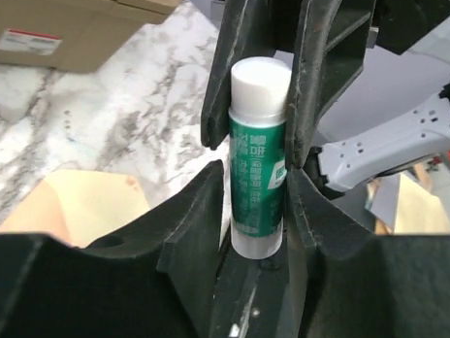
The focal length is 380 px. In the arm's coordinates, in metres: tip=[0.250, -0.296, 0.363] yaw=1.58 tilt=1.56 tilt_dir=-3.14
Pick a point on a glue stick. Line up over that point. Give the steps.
Glue stick: pixel (256, 176)
Spot straight below the gripper: (6, 317)
Error right in the picture ≈ -0.015 m, after correcting for the viewing angle (in raw pixels, the point is right of the landing spot)
Error up in the picture ≈ -0.018 m, after correcting for the viewing angle (in raw pixels, the point is above the landing spot)
Picture right, in the arm's axes = (cos(yaw), sin(yaw)) = (cos(1.58), sin(1.58)) = (-0.009, 1.000)
Picture up, in the arm's axes = (-sin(yaw), cos(yaw)) = (-1.000, -0.009)
Move = error right × picture right + error up × picture up = -0.015 × (-0.009, 1.000) + (-0.018) × (-1.000, -0.009) = (0.018, -0.015) m
New position = tip + move = (0.250, -0.296) + (0.018, -0.015) = (0.268, -0.311) m
Length of the move = √(0.018² + (-0.015)²) = 0.023 m
Lined up already (within 0.02 m)? 0.023 ≥ 0.02, so no
